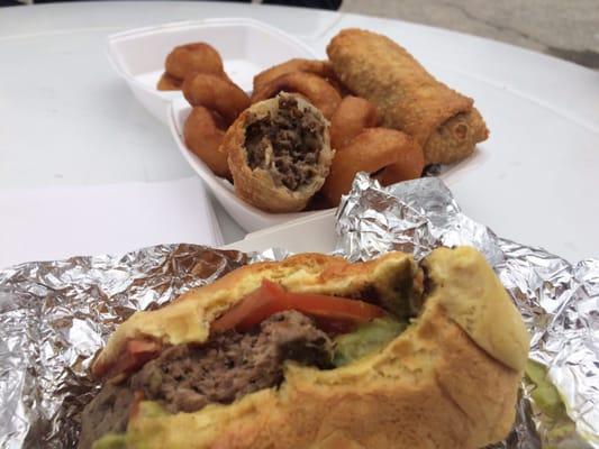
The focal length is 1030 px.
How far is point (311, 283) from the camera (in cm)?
32.5
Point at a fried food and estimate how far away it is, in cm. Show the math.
Position in the image: (407, 94)
Endpoints: (334, 37), (473, 148)
Size in pixels = √((473 − 334)² + (148 − 37)²) = 178 px
Real size ≈ 8.2 cm
Distance from the camera = focal length × real size / size in pixels = 1030 × 8.2 / 178 = 47.4 cm
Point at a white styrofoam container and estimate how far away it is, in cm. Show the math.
Position in the image: (221, 34)
Endpoints: (111, 63), (309, 47)
Size in pixels = √((309 − 111)² + (63 − 47)²) = 199 px
Real size ≈ 11.2 cm
Distance from the camera = focal length × real size / size in pixels = 1030 × 11.2 / 199 = 58.0 cm
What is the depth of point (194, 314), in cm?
32.1
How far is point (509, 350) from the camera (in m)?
0.308
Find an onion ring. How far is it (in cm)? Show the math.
Position in the image: (374, 159)
Endpoints: (325, 181), (418, 145)
Size in pixels = √((418 − 325)² + (181 − 145)²) = 100 px
Real size ≈ 4.2 cm
Distance from the camera = focal length × real size / size in pixels = 1030 × 4.2 / 100 = 43.3 cm
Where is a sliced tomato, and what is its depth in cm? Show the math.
Position in the image: (298, 302)
Endpoints: (212, 324), (381, 309)
Size in pixels = √((381 − 212)² + (324 − 309)²) = 170 px
Real size ≈ 5.3 cm
Distance from the camera = focal length × real size / size in pixels = 1030 × 5.3 / 170 = 32.1 cm
